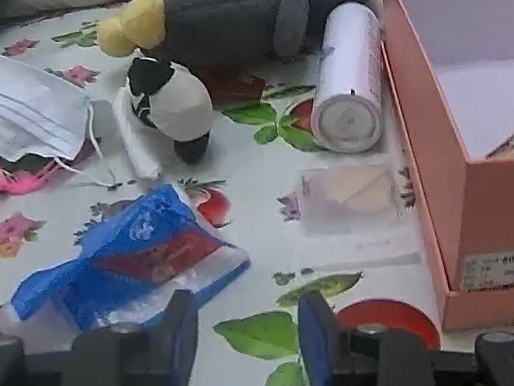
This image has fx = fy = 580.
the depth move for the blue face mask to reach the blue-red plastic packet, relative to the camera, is closer
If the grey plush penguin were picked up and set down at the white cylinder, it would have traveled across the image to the right.
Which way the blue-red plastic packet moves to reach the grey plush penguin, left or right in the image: right.
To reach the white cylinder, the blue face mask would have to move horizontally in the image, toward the right.
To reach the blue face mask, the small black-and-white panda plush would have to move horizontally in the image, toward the left.
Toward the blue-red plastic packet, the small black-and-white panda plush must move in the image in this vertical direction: down.
